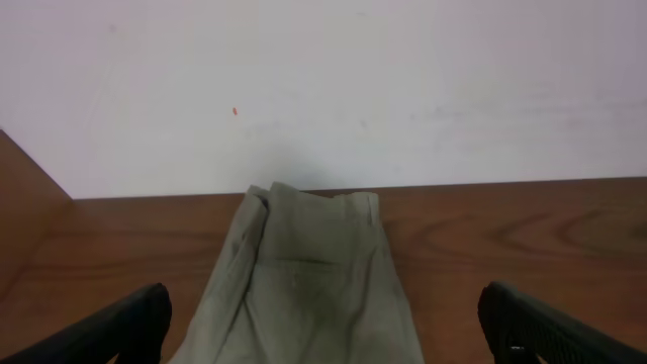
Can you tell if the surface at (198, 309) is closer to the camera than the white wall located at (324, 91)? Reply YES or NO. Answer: YES
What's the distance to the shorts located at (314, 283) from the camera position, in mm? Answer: About 408 mm.
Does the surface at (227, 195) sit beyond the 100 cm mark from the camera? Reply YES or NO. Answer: NO
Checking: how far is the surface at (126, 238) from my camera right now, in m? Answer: 0.528 m.
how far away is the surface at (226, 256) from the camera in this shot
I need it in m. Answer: It's roughly 0.382 m from the lens.
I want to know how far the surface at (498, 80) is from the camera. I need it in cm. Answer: Somewhere near 41.5 cm.
